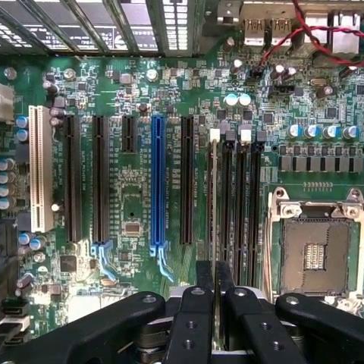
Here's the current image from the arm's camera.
Tell me the distance between the motherboard at (136, 114) and the processor socket at (315, 247). [mm] No need to be exact. Number only.
Answer:
162
the motherboard at (136, 114) further than 300 mm from cam
(yes/no)
Answer:
no
Report the point-to-point distance between the spot at pixel (156, 335) and the spot at pixel (218, 225). [mm] No need to be exact. Number only.
Answer:
124
Which one is closer to the lens, the spot at pixel (270, 316) or the spot at pixel (218, 225), in this image?
Answer:
spot at pixel (270, 316)
Does the spot at pixel (156, 335) sit beyond the 200 mm mark from the camera? (yes/no)
Answer:
no
Depth reading at the processor socket at (315, 247)? [mm] No need to be exact. Number only.
Answer:
215
